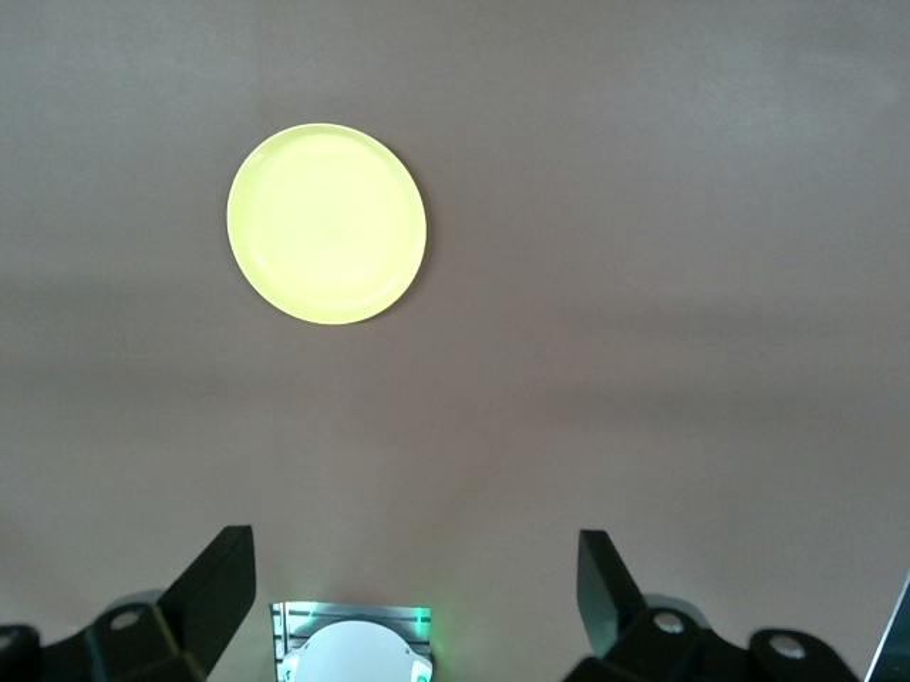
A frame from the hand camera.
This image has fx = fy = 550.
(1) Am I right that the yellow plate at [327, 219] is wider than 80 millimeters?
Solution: Yep
